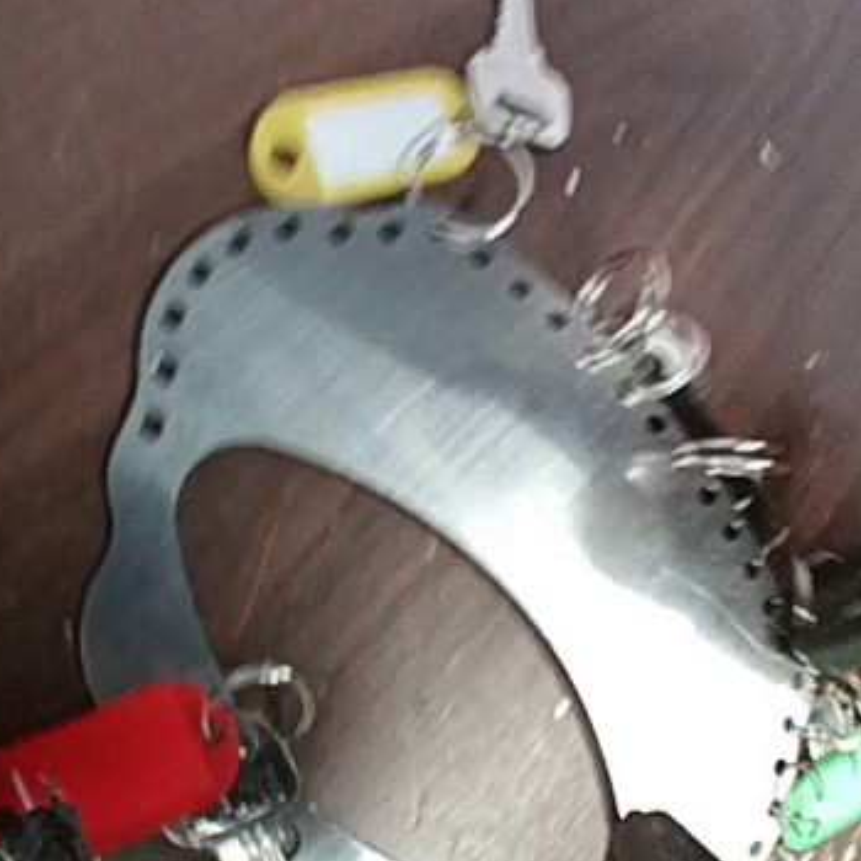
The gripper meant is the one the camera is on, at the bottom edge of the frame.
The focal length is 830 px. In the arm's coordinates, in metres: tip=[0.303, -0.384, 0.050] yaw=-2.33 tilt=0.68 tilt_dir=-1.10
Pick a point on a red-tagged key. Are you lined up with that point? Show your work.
Red-tagged key: at (146, 763)
Going straight down, the gripper lands at: (287, 785)
Error right in the picture ≈ -0.024 m
Error up in the picture ≈ 0.006 m
Picture right, in the arm's axes = (cos(yaw), sin(yaw)) = (cos(-2.33), sin(-2.33)) = (-0.688, -0.725)
Picture up, in the arm's axes = (-sin(yaw), cos(yaw)) = (0.725, -0.688)
Move = error right × picture right + error up × picture up = -0.024 × (-0.688, -0.725) + 0.006 × (0.725, -0.688) = (0.021, 0.013) m
New position = tip + move = (0.303, -0.384) + (0.021, 0.013) = (0.324, -0.371) m
Distance to move = √(0.021² + 0.013²) = 0.025 m
Lined up (within 0.02 m)? 0.025 ≥ 0.02, so no
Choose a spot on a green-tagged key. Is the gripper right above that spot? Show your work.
Green-tagged key: at (854, 783)
Going straight down, the gripper lands at: (287, 785)
Error right in the picture ≈ 0.136 m
Error up in the picture ≈ -0.017 m
Picture right, in the arm's axes = (cos(yaw), sin(yaw)) = (cos(-2.33), sin(-2.33)) = (-0.688, -0.725)
Picture up, in the arm's axes = (-sin(yaw), cos(yaw)) = (0.725, -0.688)
Move = error right × picture right + error up × picture up = 0.136 × (-0.688, -0.725) + (-0.017) × (0.725, -0.688) = (-0.106, -0.087) m
New position = tip + move = (0.303, -0.384) + (-0.106, -0.087) = (0.197, -0.471) m
Distance to move = √((-0.106)² + (-0.087)²) = 0.137 m
Lined up (within 0.02 m)? 0.137 ≥ 0.02, so no
